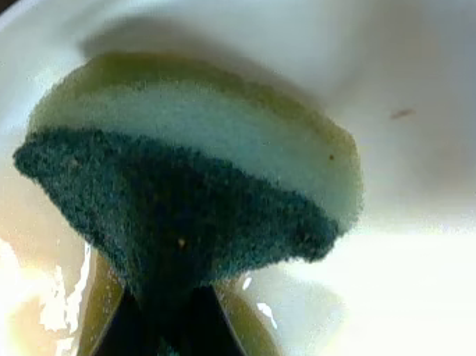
> Checking: how far is the green-and-yellow sponge at pixel (x=192, y=178) from my camera right now?
[A] 4.7 cm [B] 7.7 cm
B
> The green-and-yellow sponge at pixel (x=192, y=178) — how wide is it in reality?
[A] 2.8 cm [B] 1.5 cm [C] 9.8 cm [D] 5.2 cm
D
